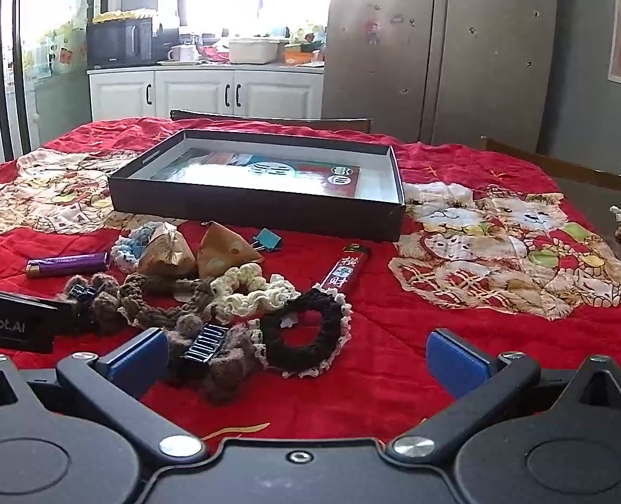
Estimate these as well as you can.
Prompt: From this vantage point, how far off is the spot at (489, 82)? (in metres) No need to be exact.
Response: Approximately 1.34 metres.

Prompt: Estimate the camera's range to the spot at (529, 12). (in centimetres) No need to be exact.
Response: Maybe 117 centimetres.

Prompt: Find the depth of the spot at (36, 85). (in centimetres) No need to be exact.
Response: 161 centimetres.

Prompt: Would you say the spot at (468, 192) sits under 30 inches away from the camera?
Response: yes

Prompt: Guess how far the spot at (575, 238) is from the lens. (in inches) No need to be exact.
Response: Maybe 17 inches.

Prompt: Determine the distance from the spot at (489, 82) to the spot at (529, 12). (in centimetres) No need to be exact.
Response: That's roughly 36 centimetres.

